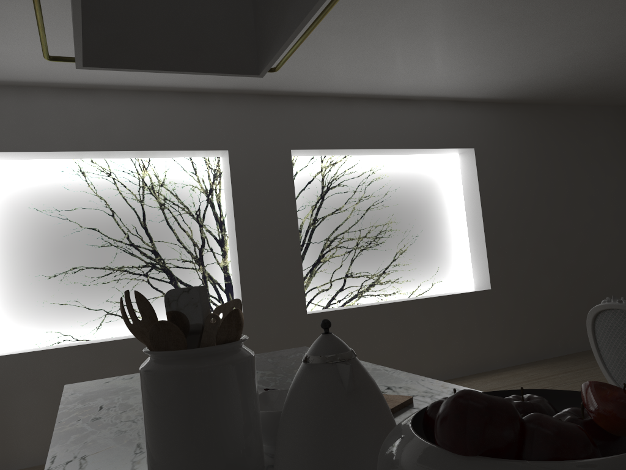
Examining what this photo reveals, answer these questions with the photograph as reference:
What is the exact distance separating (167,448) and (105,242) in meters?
3.49

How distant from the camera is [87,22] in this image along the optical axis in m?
1.12

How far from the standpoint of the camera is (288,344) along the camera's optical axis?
4.01m

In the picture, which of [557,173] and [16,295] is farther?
[557,173]

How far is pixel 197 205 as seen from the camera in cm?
426

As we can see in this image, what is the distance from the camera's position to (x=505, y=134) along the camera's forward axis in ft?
16.4

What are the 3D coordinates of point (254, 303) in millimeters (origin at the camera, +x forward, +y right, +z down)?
(3938, -429, 495)

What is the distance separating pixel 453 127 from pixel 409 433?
15.1ft

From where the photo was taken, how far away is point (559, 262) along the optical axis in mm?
5102

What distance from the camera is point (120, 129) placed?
370 cm

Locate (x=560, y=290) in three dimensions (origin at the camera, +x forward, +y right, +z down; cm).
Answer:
(508, 232, 52)

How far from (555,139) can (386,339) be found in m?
2.65

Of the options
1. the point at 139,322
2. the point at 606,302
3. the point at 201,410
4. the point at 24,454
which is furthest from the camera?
the point at 24,454

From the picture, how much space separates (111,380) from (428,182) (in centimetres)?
388

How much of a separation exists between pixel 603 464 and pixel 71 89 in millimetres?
3869

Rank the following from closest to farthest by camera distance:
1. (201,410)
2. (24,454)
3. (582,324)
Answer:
(201,410)
(24,454)
(582,324)

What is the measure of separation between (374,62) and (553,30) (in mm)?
1143

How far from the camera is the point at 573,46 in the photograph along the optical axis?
3759 mm

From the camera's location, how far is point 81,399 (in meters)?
1.53

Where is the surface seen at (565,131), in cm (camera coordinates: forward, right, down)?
(529, 246, -101)

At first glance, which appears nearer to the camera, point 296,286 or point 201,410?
point 201,410

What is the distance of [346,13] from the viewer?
9.59 feet

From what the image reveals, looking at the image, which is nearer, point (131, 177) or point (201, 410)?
point (201, 410)
